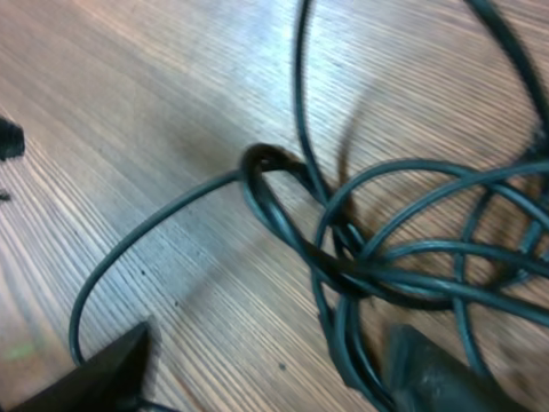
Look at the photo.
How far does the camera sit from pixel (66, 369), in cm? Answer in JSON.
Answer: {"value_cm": 30.8}
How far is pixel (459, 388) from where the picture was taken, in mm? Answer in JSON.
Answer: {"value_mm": 63}
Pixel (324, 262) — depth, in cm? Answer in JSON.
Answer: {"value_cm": 14.8}
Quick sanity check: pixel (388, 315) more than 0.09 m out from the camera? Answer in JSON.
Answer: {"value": true}
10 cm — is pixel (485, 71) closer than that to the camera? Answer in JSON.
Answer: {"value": false}
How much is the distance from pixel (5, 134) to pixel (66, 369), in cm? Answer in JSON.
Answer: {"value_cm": 21.7}
